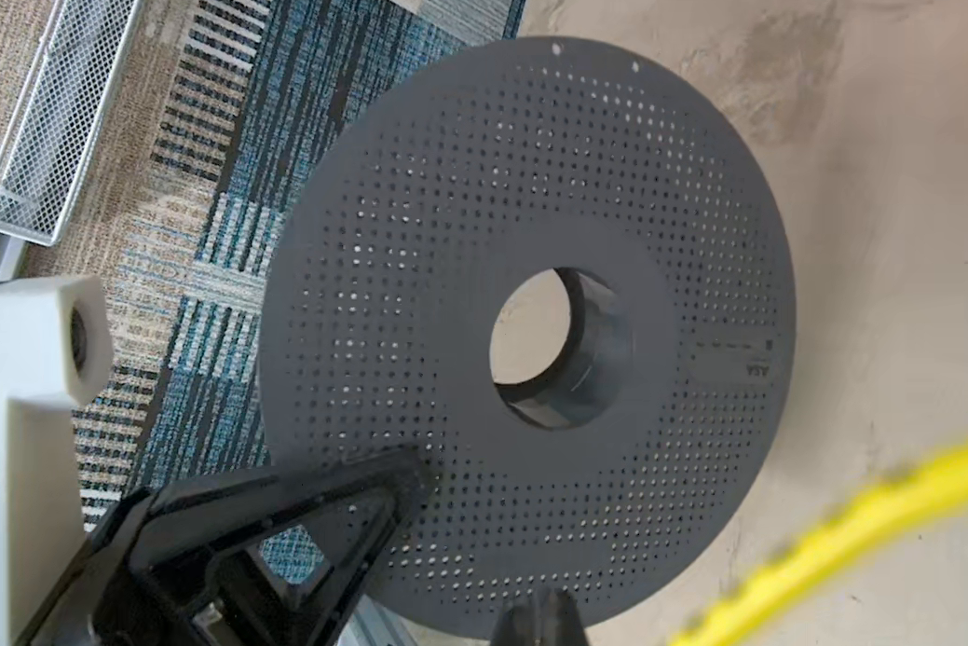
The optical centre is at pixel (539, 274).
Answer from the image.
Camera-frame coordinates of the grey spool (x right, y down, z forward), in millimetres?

2, -39, 207

